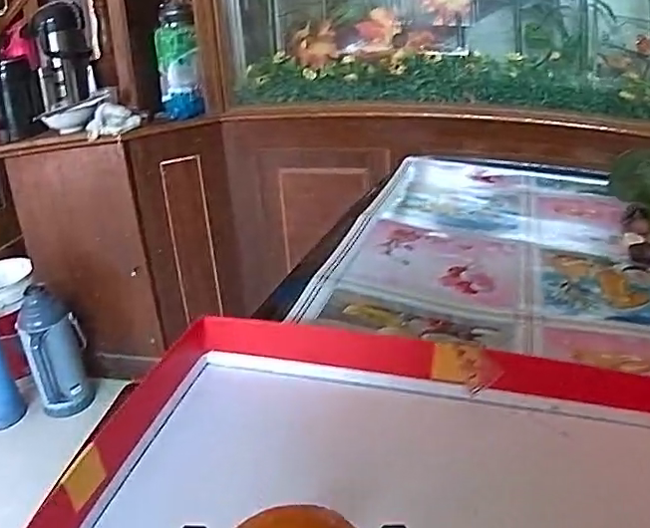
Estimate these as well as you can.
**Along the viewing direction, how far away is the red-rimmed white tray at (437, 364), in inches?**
11in

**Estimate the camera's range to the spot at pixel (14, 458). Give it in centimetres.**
135cm

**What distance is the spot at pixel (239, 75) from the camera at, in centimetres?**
146cm

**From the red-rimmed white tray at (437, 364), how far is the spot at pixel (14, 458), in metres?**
1.42m

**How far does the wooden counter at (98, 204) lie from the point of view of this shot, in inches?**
57in

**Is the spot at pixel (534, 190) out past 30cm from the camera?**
Yes

